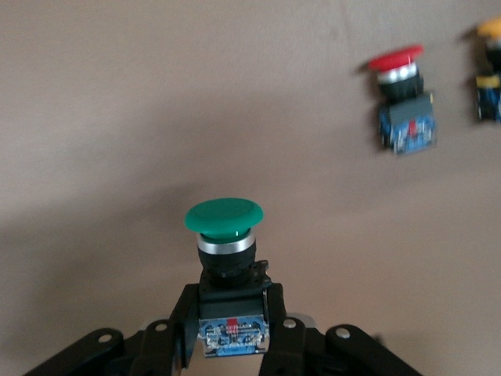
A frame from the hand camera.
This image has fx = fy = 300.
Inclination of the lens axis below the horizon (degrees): 70°
